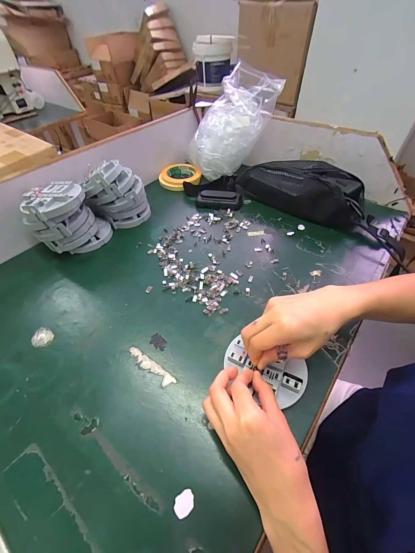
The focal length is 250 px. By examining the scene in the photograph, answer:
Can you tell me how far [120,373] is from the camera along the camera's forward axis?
32.8cm

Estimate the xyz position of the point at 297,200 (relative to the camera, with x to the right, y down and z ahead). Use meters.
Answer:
(0.189, -0.159, 0.517)

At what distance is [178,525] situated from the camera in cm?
23.2

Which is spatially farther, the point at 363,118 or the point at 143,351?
the point at 363,118

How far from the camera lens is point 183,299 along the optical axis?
0.408 meters

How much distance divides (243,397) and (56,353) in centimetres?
27.1

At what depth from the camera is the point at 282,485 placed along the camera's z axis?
0.686 feet

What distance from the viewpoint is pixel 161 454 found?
0.882ft

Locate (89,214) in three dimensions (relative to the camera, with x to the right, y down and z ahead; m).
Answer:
(-0.230, -0.121, 0.480)

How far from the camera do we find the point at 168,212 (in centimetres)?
58.0

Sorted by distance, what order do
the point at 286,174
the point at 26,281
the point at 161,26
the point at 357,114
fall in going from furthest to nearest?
the point at 161,26 → the point at 357,114 → the point at 286,174 → the point at 26,281

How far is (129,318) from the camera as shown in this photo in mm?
384

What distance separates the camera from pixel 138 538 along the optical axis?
22.5 centimetres

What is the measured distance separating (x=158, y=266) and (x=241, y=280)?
15.6 centimetres

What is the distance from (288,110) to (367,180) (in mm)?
999

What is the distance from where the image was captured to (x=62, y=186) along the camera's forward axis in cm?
44.2

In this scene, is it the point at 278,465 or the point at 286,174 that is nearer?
the point at 278,465

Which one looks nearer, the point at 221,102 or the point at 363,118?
the point at 221,102

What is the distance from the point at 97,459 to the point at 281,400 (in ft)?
0.698

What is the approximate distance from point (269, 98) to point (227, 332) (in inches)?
22.21

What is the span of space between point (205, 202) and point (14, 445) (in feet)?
1.692

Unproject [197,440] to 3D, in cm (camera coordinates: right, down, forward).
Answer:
(-1.2, 18.4, 27.7)

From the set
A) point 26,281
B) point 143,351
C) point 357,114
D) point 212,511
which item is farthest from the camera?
point 357,114
